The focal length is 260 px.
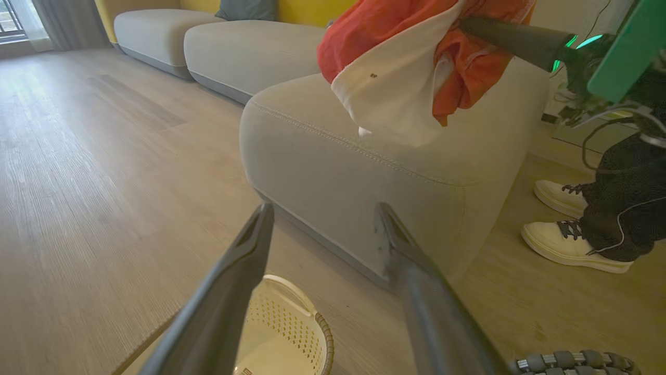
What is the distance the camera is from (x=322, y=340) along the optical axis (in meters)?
0.378

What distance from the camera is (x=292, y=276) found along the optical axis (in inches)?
23.56

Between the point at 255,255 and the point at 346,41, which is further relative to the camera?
the point at 346,41

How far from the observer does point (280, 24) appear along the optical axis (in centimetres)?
137.6

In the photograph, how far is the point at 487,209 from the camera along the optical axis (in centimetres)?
38.9

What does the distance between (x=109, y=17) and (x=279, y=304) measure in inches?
105.96

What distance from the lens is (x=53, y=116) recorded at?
1182mm

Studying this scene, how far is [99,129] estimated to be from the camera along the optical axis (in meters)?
1.104

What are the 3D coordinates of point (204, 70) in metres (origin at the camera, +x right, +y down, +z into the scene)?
(-0.688, -0.601, 1.377)

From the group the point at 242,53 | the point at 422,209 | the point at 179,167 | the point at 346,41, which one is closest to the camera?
the point at 346,41

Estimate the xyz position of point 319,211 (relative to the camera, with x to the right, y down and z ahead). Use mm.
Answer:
(-25, 65, 525)

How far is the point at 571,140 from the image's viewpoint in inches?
49.38

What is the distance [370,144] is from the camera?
16.41 inches

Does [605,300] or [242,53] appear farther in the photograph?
[242,53]

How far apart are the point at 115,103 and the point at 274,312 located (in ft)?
4.970

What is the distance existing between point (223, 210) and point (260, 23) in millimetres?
1151

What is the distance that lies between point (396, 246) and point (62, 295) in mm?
785
